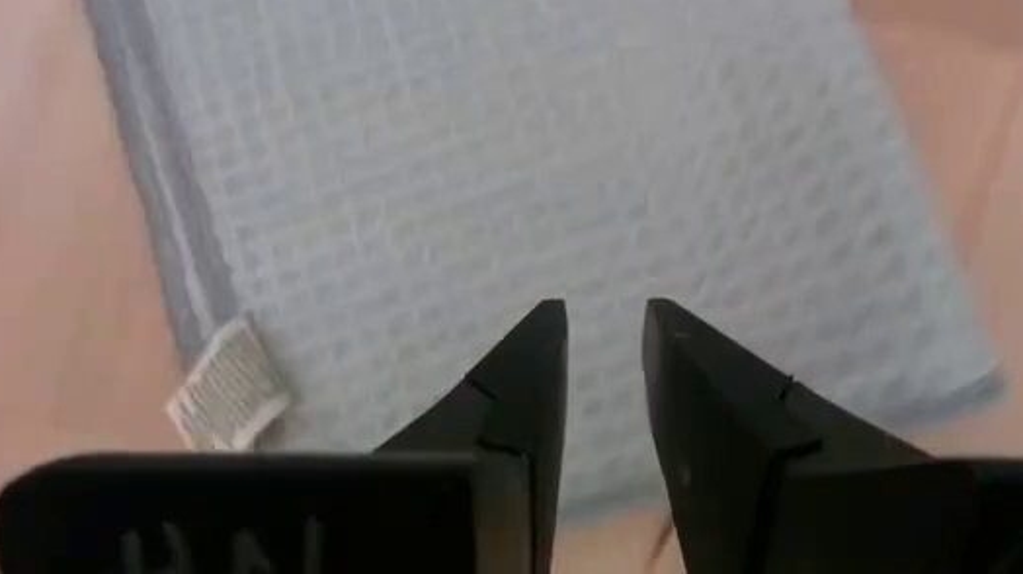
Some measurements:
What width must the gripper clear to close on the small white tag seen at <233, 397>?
~30 mm.
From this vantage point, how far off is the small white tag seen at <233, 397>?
~158 mm.
